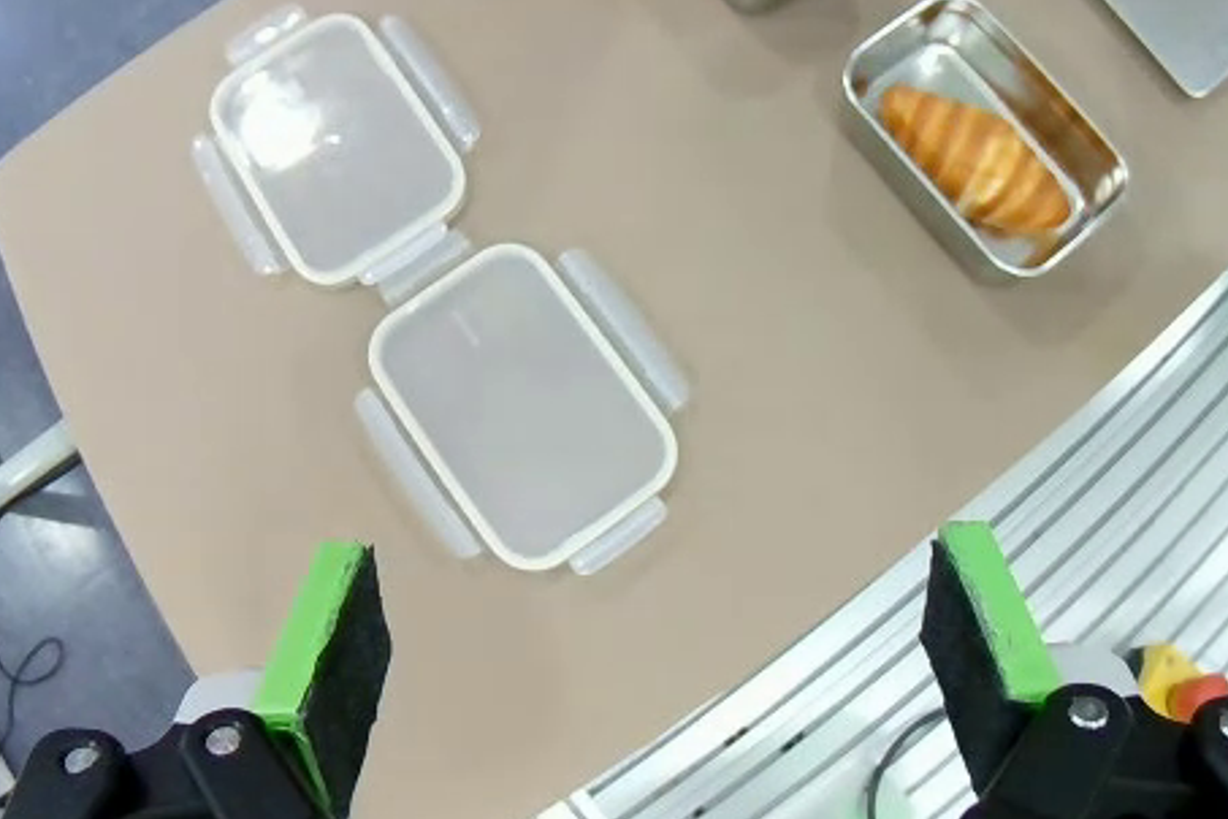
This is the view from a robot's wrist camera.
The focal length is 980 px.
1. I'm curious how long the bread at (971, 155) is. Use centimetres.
Roughly 13.0 cm.
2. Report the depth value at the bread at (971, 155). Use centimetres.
About 61.0 cm from the camera.
